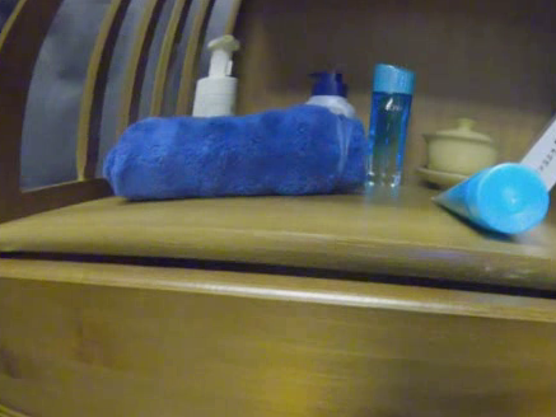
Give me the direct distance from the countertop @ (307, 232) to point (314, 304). About 4.2cm.
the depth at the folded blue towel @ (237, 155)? About 26.1cm.
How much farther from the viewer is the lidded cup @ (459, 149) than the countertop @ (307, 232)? About 20.4cm.
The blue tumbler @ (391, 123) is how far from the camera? About 39.9cm.
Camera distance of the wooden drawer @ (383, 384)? About 11.1cm.
